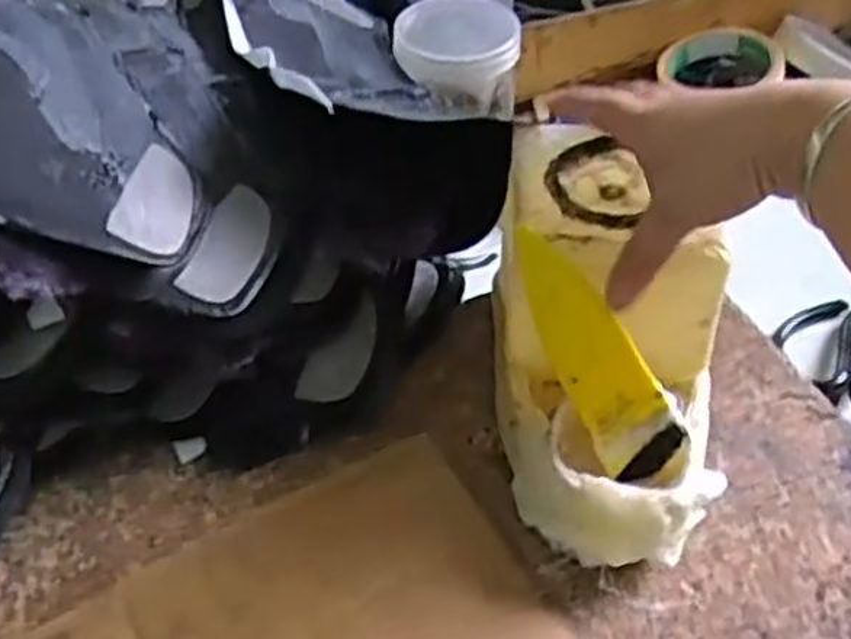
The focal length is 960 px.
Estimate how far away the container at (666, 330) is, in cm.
48.5
